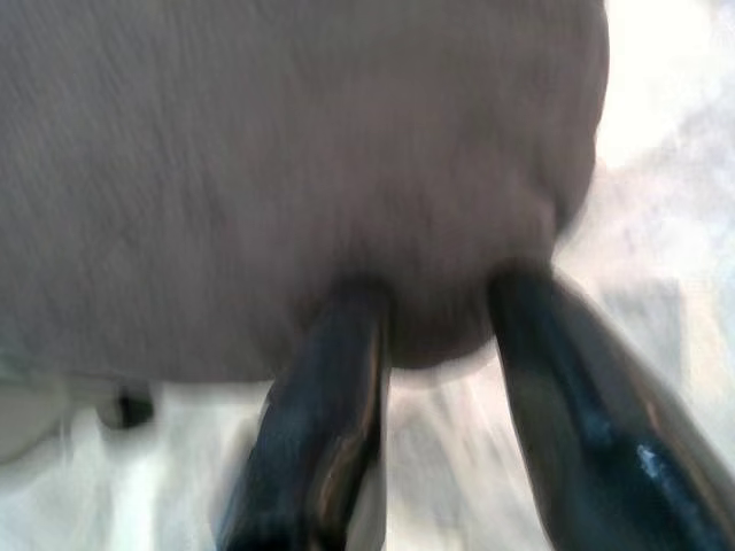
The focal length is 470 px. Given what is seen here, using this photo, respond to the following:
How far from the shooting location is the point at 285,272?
0.094m

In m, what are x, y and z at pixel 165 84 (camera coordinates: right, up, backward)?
(-0.038, 0.035, -0.087)

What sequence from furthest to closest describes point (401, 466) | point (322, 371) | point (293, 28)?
point (401, 466)
point (293, 28)
point (322, 371)

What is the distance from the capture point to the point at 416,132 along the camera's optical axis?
93 mm

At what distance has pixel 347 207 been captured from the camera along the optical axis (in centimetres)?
9.2

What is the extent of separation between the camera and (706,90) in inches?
26.15

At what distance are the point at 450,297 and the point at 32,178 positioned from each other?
0.088 meters

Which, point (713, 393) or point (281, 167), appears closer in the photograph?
point (281, 167)

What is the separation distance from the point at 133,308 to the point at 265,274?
0.030 metres

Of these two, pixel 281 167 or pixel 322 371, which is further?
pixel 281 167

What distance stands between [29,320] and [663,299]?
2.397ft

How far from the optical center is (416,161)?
93mm

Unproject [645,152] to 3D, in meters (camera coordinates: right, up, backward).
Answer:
(0.397, 0.162, -0.652)

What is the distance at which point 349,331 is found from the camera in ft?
0.232

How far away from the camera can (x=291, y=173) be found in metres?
0.092

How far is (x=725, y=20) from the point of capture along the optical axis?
0.672m

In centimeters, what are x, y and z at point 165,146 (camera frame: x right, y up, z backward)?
(-3.9, 2.4, -9.0)

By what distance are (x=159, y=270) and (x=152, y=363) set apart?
2.5 cm

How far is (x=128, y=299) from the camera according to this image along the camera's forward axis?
0.097 meters

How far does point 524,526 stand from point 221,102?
0.700 meters

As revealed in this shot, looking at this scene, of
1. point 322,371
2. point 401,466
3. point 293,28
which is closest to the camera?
point 322,371

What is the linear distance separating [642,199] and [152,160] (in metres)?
0.708
